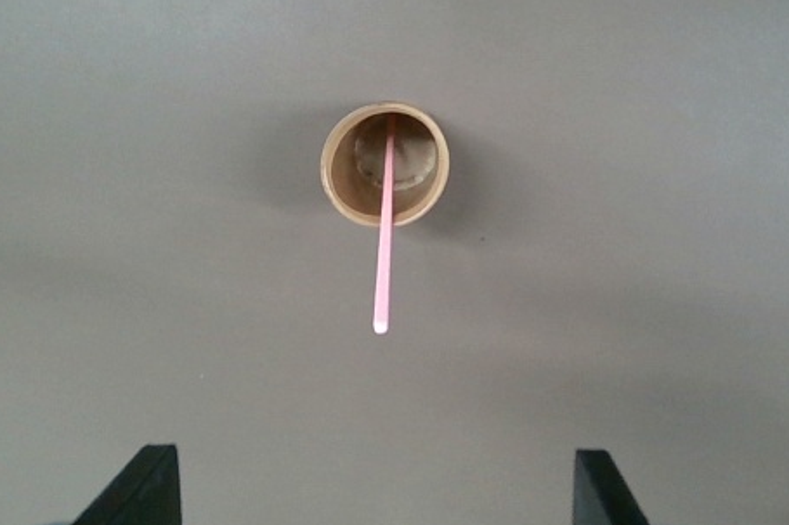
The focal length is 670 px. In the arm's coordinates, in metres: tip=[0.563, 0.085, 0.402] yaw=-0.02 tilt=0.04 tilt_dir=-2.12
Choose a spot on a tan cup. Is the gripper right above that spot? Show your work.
Tan cup: pixel (363, 162)
Where the gripper would land: (419, 219)
Offset right in the picture ≈ -0.045 m
Offset up in the picture ≈ 0.050 m
Picture right, in the arm's axes = (cos(yaw), sin(yaw)) = (cos(-0.02), sin(-0.02)) = (1.000, -0.020)
Picture up, in the arm's axes = (-sin(yaw), cos(yaw)) = (0.020, 1.000)
Move = offset right × picture right + offset up × picture up = -0.045 × (1.000, -0.020) + 0.050 × (0.020, 1.000) = (-0.044, 0.051) m
Goal = tip + move = (0.563, 0.085) + (-0.044, 0.051) = (0.519, 0.136) m
Distance to move = √((-0.044)² + 0.051²) = 0.067 m
Lined up (within 0.02 m)? 0.067 ≥ 0.02, so no
